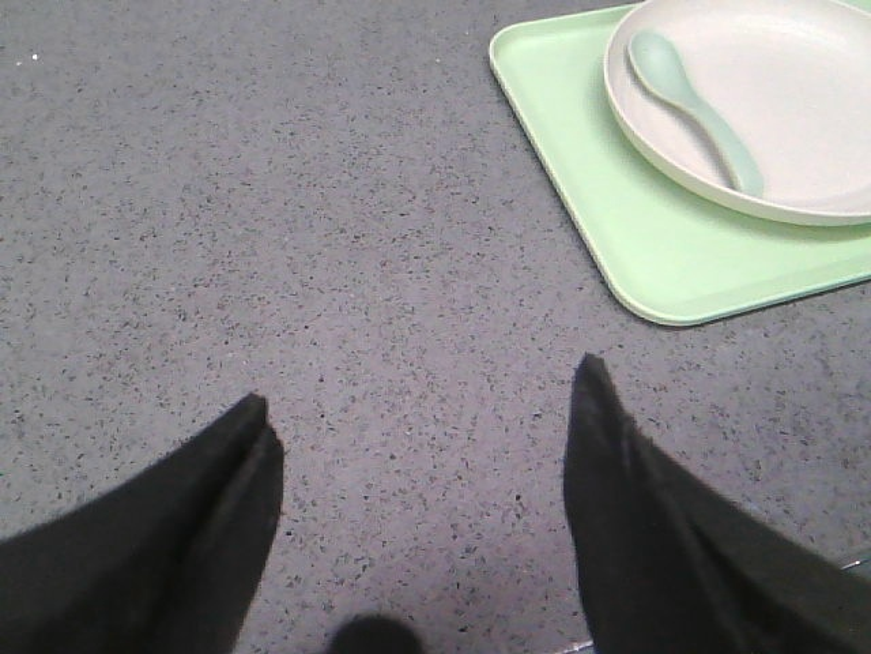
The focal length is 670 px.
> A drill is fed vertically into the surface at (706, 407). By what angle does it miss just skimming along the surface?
90°.
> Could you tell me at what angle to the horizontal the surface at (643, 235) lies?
1°.
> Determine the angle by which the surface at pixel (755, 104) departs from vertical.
89°.
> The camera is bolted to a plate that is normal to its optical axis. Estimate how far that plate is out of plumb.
58°.
